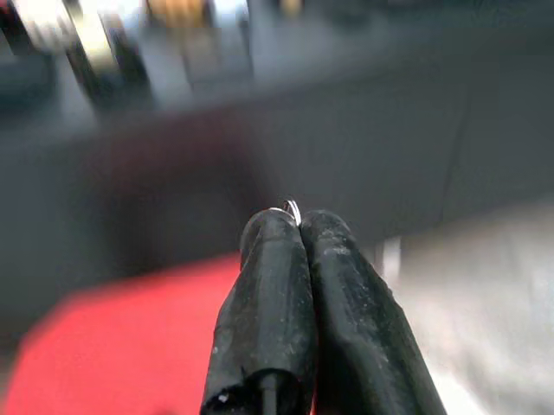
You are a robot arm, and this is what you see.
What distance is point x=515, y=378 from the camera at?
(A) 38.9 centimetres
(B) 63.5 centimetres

(B) 63.5 centimetres

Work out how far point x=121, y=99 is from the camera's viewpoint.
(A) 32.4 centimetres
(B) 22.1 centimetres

(A) 32.4 centimetres

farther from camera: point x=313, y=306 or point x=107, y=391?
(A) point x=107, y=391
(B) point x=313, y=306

(A) point x=107, y=391

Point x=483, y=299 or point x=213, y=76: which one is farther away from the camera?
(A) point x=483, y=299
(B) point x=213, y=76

(A) point x=483, y=299

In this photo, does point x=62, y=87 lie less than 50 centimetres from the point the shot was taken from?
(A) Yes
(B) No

(A) Yes

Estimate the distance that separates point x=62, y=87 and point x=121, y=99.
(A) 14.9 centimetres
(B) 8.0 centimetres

(B) 8.0 centimetres

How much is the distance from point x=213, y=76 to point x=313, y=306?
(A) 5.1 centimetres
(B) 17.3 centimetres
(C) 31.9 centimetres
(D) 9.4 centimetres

(C) 31.9 centimetres

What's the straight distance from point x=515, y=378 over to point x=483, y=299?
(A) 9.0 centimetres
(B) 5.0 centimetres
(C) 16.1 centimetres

(C) 16.1 centimetres

